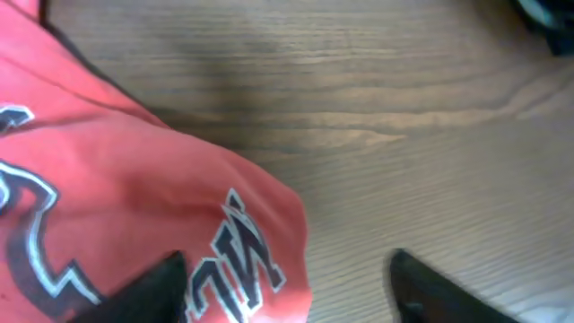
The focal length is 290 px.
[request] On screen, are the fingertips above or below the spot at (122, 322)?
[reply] above
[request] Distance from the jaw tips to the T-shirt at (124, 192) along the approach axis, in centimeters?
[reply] about 6.4 cm
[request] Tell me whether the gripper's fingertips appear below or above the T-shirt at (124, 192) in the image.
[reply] below
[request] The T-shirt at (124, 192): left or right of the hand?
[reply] left
